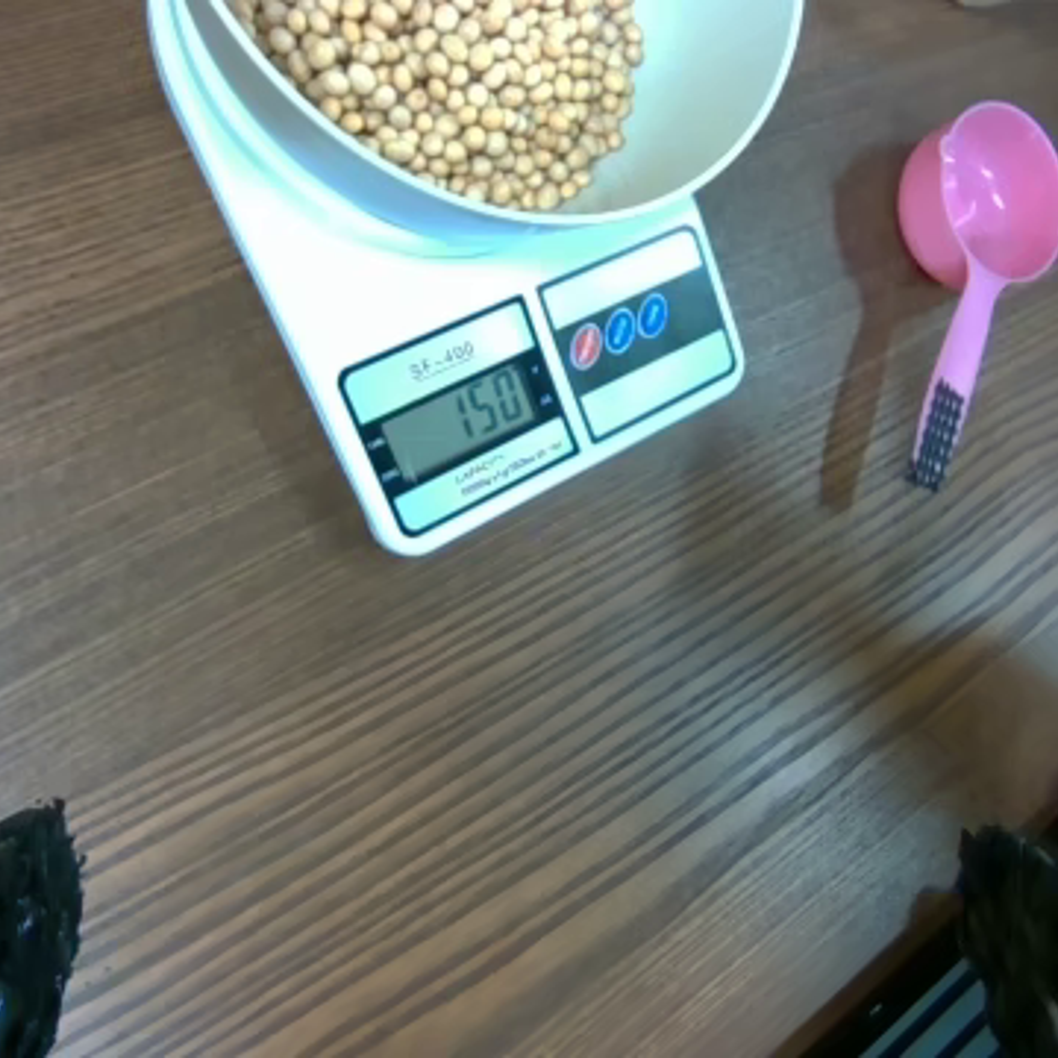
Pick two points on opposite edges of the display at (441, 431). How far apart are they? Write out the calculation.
True span ~ 4.7 cm
Opposite edges: (396, 455), (524, 390)
Span in pixels = sqrt((524 - 396)**2 + (455 - 390)**2) = 144 px
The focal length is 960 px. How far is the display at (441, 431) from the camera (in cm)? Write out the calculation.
Distance = focal length * true span / span in pixels = 960 * 4.7 / 144 = 31.3 cm
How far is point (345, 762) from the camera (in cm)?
30.1
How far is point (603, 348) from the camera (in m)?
0.32
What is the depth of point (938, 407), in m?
0.37
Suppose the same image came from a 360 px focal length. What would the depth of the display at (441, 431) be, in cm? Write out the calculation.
Distance = focal length * true span / span in pixels = 360 * 4.7 / 144 = 11.8 cm
